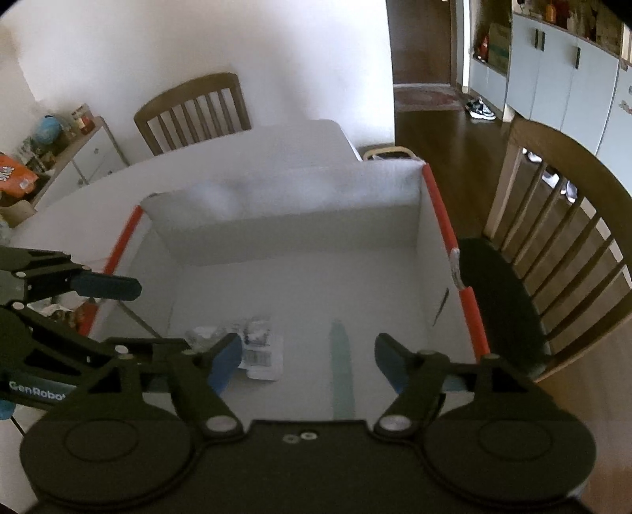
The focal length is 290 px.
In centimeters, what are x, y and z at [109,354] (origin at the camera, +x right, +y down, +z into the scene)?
(-9.1, 3.8, 10.7)

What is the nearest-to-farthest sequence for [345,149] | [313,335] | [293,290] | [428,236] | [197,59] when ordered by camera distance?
1. [428,236]
2. [313,335]
3. [293,290]
4. [345,149]
5. [197,59]

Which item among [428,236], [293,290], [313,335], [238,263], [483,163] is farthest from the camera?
[483,163]

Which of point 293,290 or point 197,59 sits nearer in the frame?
point 293,290

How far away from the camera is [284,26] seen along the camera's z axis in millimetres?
817

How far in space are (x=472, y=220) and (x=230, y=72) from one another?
4.335ft

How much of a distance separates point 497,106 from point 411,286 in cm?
259.0

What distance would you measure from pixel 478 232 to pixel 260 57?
4.200 feet

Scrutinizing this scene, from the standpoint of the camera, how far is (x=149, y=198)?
0.833 ft

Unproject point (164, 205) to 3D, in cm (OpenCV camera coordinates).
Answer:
(-14.4, -6.4, 26.2)

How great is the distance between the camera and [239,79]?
98.7 centimetres

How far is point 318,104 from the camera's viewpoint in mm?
1110

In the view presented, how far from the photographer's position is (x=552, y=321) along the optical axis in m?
0.47

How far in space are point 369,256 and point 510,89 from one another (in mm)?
2390

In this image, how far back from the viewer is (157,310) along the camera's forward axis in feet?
0.90

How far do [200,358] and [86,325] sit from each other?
170 millimetres

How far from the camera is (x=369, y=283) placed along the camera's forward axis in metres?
0.28

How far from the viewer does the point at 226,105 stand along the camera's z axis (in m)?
1.03

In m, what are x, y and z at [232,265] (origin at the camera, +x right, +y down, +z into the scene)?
(-0.088, -0.005, 0.327)

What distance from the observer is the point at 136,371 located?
75 mm

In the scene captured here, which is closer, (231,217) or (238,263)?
(231,217)

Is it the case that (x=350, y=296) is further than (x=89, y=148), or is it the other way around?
(x=89, y=148)

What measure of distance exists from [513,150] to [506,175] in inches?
2.69
